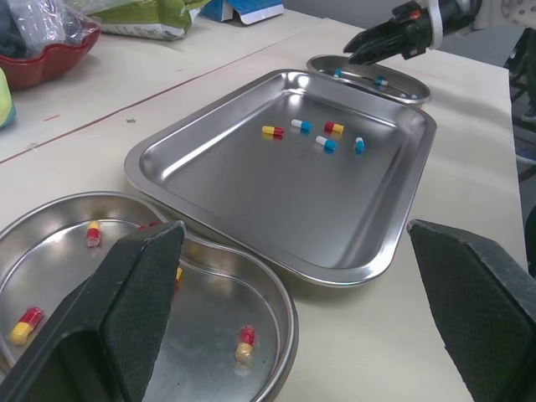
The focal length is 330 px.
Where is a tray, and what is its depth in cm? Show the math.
Pixel: (322, 215)
Endpoints: (168, 128), (407, 210)
Size in the image = √((407 − 168)² + (210 − 128)²) = 253 px
Physical size ≈ 21.0 cm
Depth = focal length × physical size / size in the image = 330 × 21.0 / 253 = 27.4 cm
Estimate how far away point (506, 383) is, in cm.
6.2
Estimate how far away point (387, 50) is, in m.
0.44
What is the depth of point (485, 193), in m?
0.32
